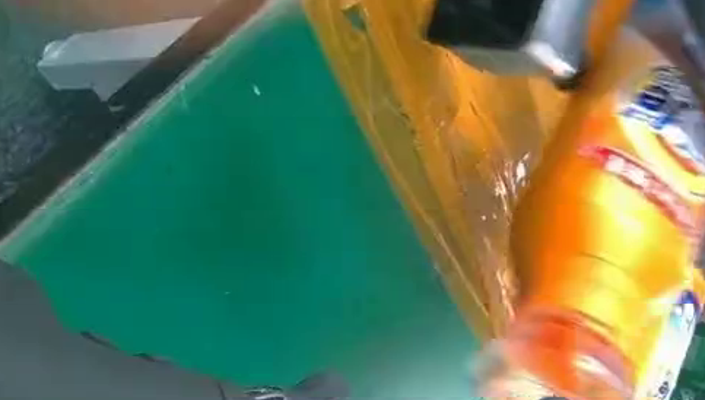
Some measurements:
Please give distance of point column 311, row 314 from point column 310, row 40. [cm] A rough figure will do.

It comes to 13 cm.

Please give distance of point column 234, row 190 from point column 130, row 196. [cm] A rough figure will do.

It comes to 5 cm.

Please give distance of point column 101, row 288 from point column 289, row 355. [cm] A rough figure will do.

It comes to 10 cm.

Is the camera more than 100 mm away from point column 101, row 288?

yes

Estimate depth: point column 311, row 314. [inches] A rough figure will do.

About 13 in from the camera.

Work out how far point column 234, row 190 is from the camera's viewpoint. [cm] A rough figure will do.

About 28 cm from the camera.

